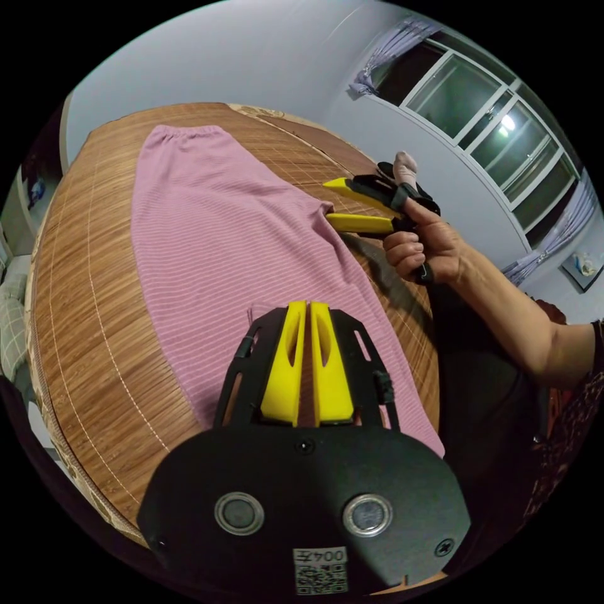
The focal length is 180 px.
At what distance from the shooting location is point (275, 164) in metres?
0.421

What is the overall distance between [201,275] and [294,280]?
0.405ft

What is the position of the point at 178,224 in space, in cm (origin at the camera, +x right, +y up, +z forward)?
(-18.4, 12.1, 20.5)

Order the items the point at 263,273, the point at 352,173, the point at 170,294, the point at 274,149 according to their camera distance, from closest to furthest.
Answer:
the point at 170,294
the point at 263,273
the point at 274,149
the point at 352,173

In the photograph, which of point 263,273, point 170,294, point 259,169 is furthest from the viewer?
point 259,169

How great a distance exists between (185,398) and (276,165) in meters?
0.579

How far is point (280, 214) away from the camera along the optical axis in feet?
0.953

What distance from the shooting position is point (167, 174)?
8.75 inches

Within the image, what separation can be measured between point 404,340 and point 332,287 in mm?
194

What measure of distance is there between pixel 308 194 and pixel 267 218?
0.211m

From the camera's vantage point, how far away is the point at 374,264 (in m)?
0.387

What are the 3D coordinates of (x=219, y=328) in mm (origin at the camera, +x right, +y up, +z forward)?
(-92, -22, 181)

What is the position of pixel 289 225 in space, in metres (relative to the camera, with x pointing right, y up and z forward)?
(-0.026, 0.142, 0.288)

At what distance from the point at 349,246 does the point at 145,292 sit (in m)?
0.374

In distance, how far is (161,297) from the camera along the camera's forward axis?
0.534ft

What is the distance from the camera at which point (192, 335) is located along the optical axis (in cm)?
16.7

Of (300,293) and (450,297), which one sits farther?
(450,297)

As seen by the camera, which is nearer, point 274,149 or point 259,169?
point 259,169

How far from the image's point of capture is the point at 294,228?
0.948ft

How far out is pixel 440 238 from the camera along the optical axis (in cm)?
23.7

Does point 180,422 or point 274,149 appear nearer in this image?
point 180,422

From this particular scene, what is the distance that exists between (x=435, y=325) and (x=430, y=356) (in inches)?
4.63

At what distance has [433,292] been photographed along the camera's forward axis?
47.7 centimetres
